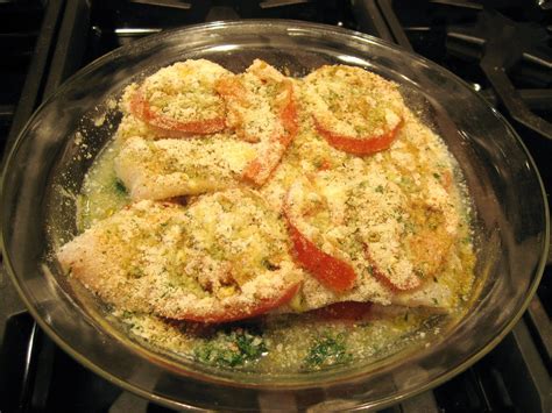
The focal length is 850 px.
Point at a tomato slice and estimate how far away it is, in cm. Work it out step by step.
Position in the image: (241, 310)
Edges: (172, 318), (298, 289)
Apparent span = √((298 − 172)² + (318 − 289)²) = 129 px
Physical span ≈ 6.1 cm
Distance from the camera = focal length × physical span / apparent span = 850 × 6.1 / 129 = 40.2 cm
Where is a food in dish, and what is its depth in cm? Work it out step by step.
Position in the image: (274, 218)
Edges: (82, 204), (469, 232)
Apparent span = √((469 − 82)² + (232 − 204)²) = 388 px
Physical span ≈ 19.8 cm
Distance from the camera = focal length × physical span / apparent span = 850 × 19.8 / 388 = 43.4 cm
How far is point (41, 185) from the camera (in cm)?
44.8
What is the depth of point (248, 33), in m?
0.55
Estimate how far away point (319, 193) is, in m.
0.44
